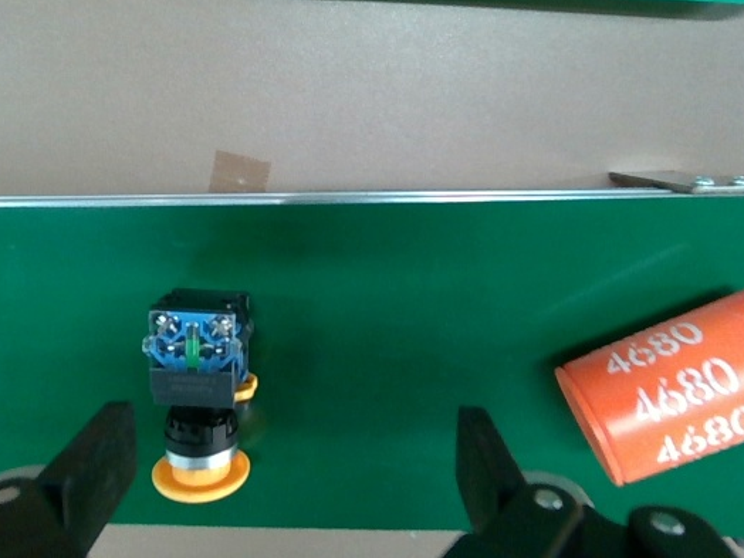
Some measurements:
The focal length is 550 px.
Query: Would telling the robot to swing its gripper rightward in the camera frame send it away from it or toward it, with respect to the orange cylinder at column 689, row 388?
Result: toward it
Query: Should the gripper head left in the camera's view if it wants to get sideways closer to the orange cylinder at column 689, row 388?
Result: no
